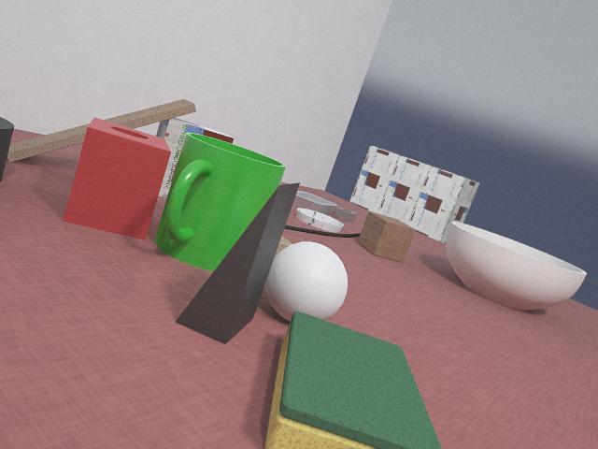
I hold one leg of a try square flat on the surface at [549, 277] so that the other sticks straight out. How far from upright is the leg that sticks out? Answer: 85 degrees
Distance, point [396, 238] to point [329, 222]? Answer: 14.3 centimetres
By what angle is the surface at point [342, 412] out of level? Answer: 0 degrees
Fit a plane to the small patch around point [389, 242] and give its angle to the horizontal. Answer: 90 degrees
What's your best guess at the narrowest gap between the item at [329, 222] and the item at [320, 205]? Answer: 5.6 centimetres
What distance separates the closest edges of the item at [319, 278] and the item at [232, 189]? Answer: 4.8 centimetres
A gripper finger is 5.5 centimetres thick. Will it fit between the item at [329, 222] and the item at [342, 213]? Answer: Yes
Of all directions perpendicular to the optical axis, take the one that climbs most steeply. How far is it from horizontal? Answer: 80 degrees
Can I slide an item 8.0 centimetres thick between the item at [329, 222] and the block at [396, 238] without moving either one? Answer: No
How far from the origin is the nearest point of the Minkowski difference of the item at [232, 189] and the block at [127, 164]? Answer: 0.7 centimetres
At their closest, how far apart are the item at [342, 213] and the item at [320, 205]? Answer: 0.6 centimetres
